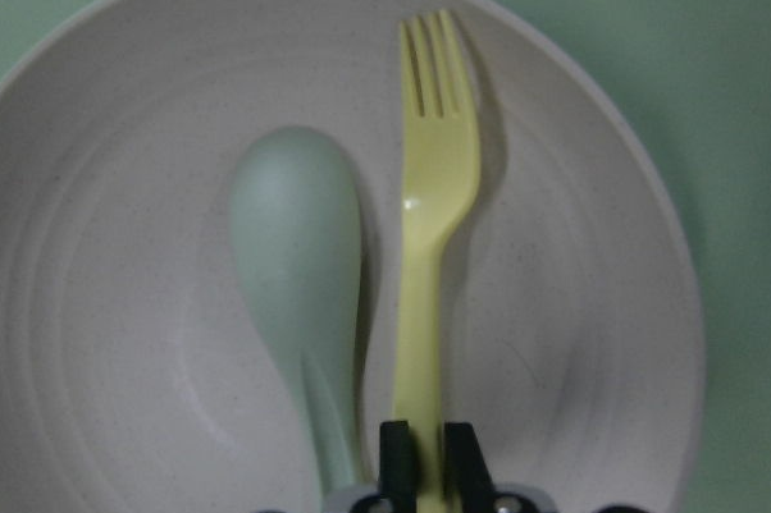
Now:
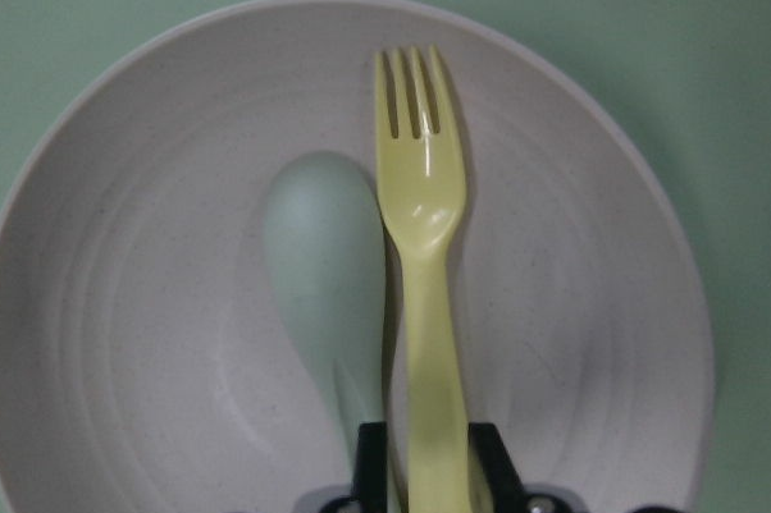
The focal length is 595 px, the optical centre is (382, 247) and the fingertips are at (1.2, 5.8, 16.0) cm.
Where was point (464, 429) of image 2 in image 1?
[440, 428]
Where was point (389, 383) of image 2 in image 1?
[362, 377]
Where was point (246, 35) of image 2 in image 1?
out of view
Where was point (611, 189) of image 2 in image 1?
[609, 183]
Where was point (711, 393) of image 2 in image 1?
[699, 404]
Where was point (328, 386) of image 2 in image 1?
[295, 378]
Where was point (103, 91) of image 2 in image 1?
[62, 44]
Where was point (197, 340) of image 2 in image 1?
[156, 323]
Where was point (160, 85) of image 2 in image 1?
[126, 41]
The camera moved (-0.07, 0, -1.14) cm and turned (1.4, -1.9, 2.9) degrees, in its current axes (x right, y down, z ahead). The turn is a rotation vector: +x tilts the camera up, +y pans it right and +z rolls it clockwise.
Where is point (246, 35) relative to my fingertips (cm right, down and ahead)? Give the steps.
Same point in image 1: out of view, so can't triangulate
Estimated depth ≈ 16.0 cm
Right of the camera = (x - centre x) * depth / focal length = (246 - 382) * 16.0 / 595 = -3.7 cm
Down from the camera = (y - centre y) * depth / focal length = (35 - 247) * 16.0 / 595 = -5.7 cm
Offset = (right, down, depth) - fingertips = (-3.7, -5.7, 16.0) - (1.2, 5.8, 16.0) = (-4.9, -11.5, 0.0) cm
If I closed now, would that point be between the fingertips? no
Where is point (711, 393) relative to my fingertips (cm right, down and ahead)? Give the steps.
Same point in image 1: (699, 404)
Lens distortion: small
Without the rotation = (699, 404) rotated by (-1.4, 1.9, -2.9) degrees = (735, 406)
Parallax in x = 735 - 711 = 24 px
Pixels from centre = 735 - 382 = 353 px
Depth = (focal length * move right - pixels from centre * move ahead) / parallax = (595 * (-0.07) - 353 * (-1.14)) / 24 = (-41.65 - (-402.42)) / 24 = 360.77 / 24 = 15.0 cm
Right of the camera = (x - centre x) * depth / focal length = (711 - 382) * 15.0 / 595 = 8.3 cm
Down from the camera = (y - centre y) * depth / focal length = (393 - 247) * 15.0 / 595 = 3.7 cm
Offset = (right, down, depth) - fingertips = (8.3, 3.7, 15.0) - (1.2, 5.8, 16.0) = (7.1, -2.1, -1.0) cm
If I closed now, would that point be between the fingertips? no
